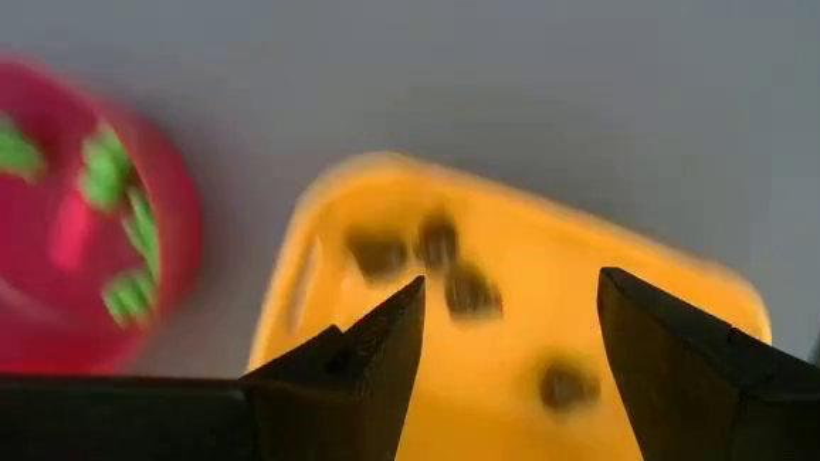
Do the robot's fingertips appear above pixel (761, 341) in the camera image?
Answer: Yes
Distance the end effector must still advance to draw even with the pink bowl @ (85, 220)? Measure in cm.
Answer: About 7.7 cm
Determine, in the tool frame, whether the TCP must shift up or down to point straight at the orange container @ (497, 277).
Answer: Down
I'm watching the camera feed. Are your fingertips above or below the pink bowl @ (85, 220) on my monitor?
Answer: Below
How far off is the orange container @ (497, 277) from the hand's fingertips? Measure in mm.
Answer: About 87 mm
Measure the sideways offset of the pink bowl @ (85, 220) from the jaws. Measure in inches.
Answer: Left 6.4 in
